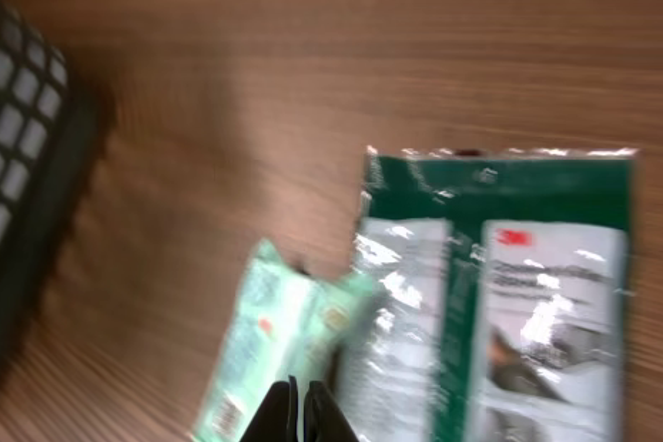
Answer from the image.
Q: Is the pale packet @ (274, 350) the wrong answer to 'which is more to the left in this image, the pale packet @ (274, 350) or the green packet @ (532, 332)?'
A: no
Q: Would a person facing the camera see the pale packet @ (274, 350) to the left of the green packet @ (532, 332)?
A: no
